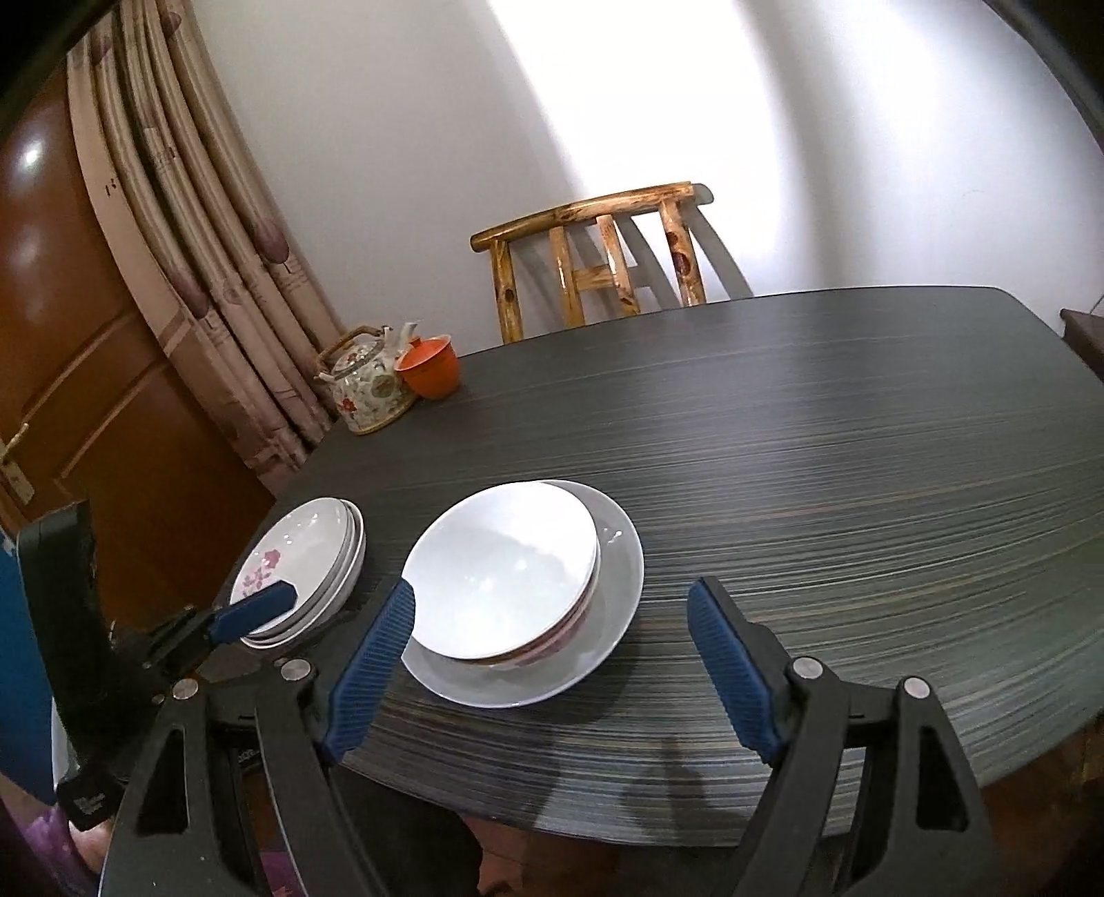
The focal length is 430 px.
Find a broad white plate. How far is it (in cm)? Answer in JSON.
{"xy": [466, 683], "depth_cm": 18.4}
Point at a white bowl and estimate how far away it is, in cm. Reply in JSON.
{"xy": [504, 565], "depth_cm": 22.2}
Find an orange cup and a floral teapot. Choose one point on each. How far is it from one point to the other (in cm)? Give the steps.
Orange cup: pixel (427, 366), depth ≈ 53.1 cm
Floral teapot: pixel (370, 394), depth ≈ 55.1 cm
Offset across the image ≈ 9.6 cm
Depth offset = 55.1 − 53.1 = 2.0 cm
Straight-line distance = √(offset across the image² + depth offset²) = √(9.6² + 2.0²) = 9.8 cm
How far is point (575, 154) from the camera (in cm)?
56.9
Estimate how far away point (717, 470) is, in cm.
31.5
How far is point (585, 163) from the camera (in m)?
0.58
